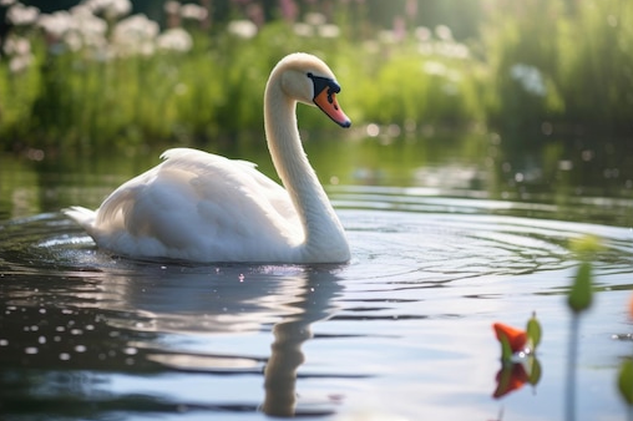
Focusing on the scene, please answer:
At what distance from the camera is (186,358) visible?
16.2 ft

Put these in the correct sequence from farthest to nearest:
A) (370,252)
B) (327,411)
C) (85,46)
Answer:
(85,46), (370,252), (327,411)

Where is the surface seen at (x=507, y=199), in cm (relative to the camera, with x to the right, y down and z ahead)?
(153, -8, 1094)

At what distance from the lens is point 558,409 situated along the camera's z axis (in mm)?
4316

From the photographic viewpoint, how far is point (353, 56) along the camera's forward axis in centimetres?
2360

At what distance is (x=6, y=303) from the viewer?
19.7 feet

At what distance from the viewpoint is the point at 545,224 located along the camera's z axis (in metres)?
9.20

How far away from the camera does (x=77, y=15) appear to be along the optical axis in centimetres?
1670

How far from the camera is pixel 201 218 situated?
24.1ft

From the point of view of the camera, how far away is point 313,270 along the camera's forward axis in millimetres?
7151

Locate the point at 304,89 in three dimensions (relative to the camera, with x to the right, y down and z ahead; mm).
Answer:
(-67, -691, 7755)

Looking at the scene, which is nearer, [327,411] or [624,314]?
[327,411]

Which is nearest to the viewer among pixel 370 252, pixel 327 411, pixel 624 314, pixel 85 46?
pixel 327 411

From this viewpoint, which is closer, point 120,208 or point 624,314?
point 624,314

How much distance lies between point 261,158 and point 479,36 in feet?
90.4

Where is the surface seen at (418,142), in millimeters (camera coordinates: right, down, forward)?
(1422, -951, 19138)

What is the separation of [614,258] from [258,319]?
2800 mm

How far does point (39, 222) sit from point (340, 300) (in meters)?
3.44

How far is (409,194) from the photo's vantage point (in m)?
11.2

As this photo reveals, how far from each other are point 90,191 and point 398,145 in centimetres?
785

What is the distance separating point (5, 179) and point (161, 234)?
5.30 m

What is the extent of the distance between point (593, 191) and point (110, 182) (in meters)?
4.21

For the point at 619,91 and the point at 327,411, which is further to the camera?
the point at 619,91
